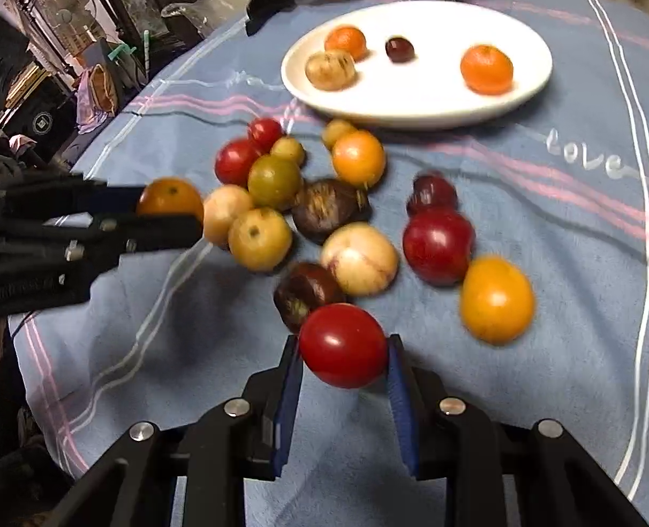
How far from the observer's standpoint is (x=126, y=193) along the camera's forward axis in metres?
0.155

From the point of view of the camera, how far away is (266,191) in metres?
0.212

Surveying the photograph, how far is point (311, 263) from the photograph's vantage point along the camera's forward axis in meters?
0.171

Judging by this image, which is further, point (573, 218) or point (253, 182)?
point (253, 182)

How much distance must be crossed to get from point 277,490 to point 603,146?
0.312 m

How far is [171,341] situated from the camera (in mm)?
205

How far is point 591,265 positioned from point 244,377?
21.1 centimetres

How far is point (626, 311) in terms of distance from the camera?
0.402 ft

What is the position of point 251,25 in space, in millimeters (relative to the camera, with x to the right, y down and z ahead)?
(-133, -409, 452)

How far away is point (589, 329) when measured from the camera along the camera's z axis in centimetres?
12.7

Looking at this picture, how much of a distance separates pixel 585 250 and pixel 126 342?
1.052ft

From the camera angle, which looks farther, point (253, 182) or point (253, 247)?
point (253, 182)

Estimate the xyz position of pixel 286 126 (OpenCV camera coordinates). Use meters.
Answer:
(-0.035, -0.122, 0.274)

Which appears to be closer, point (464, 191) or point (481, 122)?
point (464, 191)

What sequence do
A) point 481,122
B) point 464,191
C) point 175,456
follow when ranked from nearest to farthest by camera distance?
point 175,456 < point 464,191 < point 481,122

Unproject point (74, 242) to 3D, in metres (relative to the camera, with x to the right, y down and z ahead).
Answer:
(-0.086, -0.007, 0.089)

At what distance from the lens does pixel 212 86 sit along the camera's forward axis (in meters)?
0.375

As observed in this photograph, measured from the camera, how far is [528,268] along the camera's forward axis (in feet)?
0.503

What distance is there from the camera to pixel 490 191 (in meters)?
0.180

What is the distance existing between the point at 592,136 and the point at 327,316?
241mm

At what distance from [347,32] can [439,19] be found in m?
0.122

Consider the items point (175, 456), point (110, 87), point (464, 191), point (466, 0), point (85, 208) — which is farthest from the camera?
point (110, 87)

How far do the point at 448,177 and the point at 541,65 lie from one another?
14.6 centimetres
